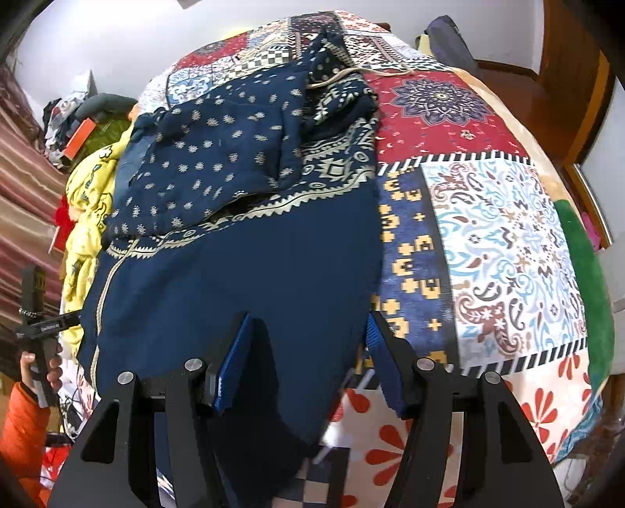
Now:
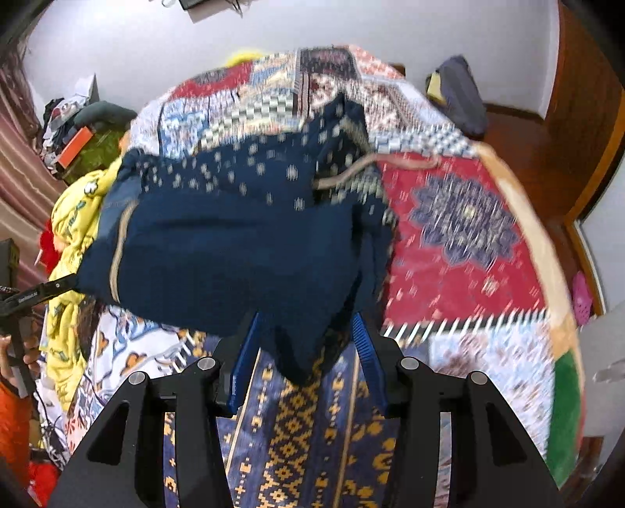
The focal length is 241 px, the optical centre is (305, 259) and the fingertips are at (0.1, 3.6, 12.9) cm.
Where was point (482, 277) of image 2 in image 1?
[459, 128]
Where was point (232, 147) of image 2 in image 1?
[240, 79]
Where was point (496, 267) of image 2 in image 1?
[471, 124]
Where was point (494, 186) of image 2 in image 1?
[466, 86]
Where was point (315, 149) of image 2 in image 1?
[307, 65]
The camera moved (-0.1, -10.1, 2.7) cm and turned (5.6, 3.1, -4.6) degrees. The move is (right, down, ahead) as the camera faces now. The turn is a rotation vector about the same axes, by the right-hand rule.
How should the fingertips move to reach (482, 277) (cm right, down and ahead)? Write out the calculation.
In image 1: (459, 128)
Lens distortion: too large to triangulate
Depth ≈ 14.8 cm
Right of the camera ≈ 13.6 cm
Down from the camera ≈ 1.4 cm
From the fingertips = (right, down, depth) - fingertips = (13.6, 1.4, 14.8) - (0.1, 3.6, 12.9) = (13.5, -2.2, 1.9) cm
Is that point where the fingertips would close? no
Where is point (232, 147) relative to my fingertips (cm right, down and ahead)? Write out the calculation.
In image 1: (240, 79)
Lens distortion: too large to triangulate
Depth ≈ 24.8 cm
Right of the camera ≈ -8.4 cm
Down from the camera ≈ -12.8 cm
From the fingertips = (right, down, depth) - fingertips = (-8.4, -12.8, 24.8) - (0.1, 3.6, 12.9) = (-8.5, -16.4, 11.9) cm
Is that point where the fingertips would close? no
